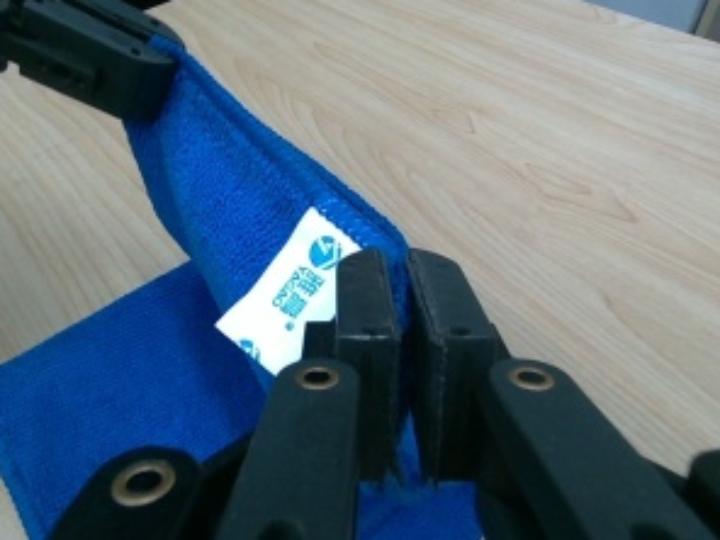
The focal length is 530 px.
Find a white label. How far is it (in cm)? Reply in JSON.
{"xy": [290, 297], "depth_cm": 9.9}
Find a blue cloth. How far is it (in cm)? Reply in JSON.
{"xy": [207, 147], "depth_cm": 14.6}
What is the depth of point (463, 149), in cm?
29.2
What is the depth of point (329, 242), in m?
0.100
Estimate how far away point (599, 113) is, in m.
0.305
